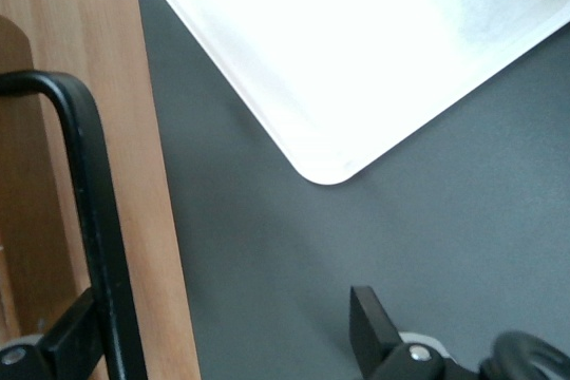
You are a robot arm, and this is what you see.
- For alignment with the handle located at x=99, y=239, how should the TCP move across and up or down in its own frame, in centimetres? Roughly is fine.
= left 4; up 3
- How far does the camera sit from the handle located at x=99, y=239, in centimetres? Roughly is fine.
= 12
